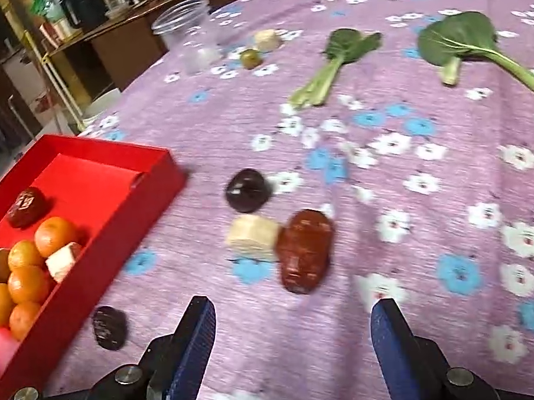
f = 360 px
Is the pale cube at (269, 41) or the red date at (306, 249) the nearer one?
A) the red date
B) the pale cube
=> A
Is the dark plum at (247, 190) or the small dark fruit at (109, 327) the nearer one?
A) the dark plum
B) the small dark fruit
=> B
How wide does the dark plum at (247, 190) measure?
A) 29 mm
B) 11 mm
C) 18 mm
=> A
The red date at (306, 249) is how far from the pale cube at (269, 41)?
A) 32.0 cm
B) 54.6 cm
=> A
